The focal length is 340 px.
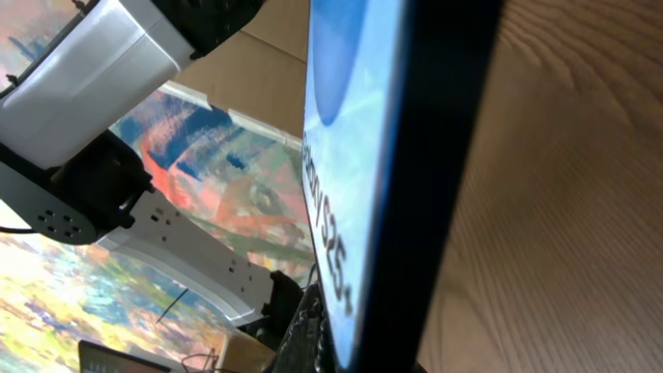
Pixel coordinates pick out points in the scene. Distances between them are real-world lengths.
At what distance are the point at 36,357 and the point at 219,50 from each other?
5.662 feet

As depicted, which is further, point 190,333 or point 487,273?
point 190,333

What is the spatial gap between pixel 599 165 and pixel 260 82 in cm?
73.8

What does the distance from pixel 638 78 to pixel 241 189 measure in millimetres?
957

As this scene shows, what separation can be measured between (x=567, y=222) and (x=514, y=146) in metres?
0.11

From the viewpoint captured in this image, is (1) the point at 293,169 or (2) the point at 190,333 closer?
(1) the point at 293,169

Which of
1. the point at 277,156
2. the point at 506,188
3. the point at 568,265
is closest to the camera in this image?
the point at 568,265

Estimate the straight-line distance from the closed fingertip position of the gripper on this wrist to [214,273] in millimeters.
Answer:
322

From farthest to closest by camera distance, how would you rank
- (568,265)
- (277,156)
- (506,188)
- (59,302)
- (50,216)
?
(59,302), (277,156), (506,188), (50,216), (568,265)

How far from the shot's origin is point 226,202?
42.91 inches

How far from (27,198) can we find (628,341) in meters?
0.43

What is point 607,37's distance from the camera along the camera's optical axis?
11.57 inches

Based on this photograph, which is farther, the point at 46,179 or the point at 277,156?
the point at 277,156

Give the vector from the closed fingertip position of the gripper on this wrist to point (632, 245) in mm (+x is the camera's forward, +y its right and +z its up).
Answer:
(121, 197, -4)

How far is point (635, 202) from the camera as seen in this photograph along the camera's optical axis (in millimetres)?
223

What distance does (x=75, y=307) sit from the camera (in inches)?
52.25

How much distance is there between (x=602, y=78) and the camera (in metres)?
0.28

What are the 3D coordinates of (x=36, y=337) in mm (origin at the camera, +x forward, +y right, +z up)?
(1451, -1269, -663)

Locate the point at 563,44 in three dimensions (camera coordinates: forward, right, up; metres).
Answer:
(0.339, 0.239, 0.144)

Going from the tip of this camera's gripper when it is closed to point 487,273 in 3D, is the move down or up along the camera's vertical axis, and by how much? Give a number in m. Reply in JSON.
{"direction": "down", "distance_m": 0.048}

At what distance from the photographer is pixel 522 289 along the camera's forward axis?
0.28 meters

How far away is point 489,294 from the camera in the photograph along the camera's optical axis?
30.5 cm

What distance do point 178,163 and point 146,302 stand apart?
643mm

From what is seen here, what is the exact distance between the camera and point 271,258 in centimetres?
121.7

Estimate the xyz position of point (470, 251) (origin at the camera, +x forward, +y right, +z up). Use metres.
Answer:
(0.348, 0.148, -0.069)

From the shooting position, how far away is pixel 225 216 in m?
1.12

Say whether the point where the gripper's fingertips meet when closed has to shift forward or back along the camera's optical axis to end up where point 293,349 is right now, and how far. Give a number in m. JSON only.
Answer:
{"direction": "back", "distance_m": 0.032}
